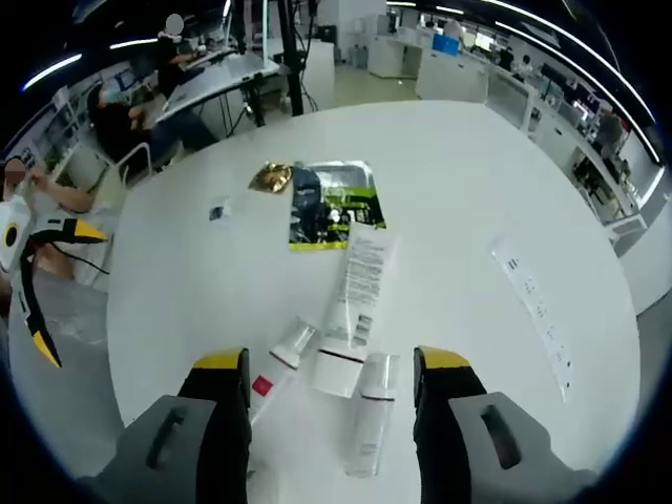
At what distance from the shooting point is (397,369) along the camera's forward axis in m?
0.17

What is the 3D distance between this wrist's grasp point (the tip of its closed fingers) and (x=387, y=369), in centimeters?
6.8

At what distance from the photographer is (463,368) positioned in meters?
0.07

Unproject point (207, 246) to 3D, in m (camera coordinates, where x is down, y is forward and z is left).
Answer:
(-0.009, 0.262, 0.165)

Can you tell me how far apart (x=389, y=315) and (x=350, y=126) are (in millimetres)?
371

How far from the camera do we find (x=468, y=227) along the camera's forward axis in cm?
27.0

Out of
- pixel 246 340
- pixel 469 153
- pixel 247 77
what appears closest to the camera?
pixel 246 340

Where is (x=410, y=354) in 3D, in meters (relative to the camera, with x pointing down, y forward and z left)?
(0.099, 0.194, -0.076)

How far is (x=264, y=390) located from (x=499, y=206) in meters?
0.41

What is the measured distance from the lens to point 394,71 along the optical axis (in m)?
2.41

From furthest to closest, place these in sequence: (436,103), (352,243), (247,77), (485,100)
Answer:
1. (485,100)
2. (436,103)
3. (247,77)
4. (352,243)

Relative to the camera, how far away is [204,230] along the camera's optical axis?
0.902ft

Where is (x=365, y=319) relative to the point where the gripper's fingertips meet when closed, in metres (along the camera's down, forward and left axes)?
(0.003, 0.059, -0.017)

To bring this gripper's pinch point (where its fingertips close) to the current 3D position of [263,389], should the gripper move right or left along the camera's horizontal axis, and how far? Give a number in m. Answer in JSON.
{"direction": "left", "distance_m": 0.069}

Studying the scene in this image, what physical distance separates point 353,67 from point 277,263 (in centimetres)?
425.1

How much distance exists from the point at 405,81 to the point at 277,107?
2.25 m

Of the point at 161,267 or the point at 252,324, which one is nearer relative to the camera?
the point at 252,324

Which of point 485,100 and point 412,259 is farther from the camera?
point 485,100

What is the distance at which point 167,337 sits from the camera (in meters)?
0.20

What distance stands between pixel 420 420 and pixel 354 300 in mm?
134

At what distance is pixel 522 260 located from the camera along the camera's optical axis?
240mm

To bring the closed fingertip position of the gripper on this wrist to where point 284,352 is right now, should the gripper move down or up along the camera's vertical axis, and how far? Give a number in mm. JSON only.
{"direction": "down", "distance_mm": 29}

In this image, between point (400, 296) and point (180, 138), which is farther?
point (180, 138)

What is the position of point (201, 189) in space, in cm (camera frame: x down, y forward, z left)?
(-10.8, 32.0, 22.3)

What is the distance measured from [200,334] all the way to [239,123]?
170.9 centimetres

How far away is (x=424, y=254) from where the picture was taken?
0.820 feet

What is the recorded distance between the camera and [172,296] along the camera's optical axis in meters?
0.23
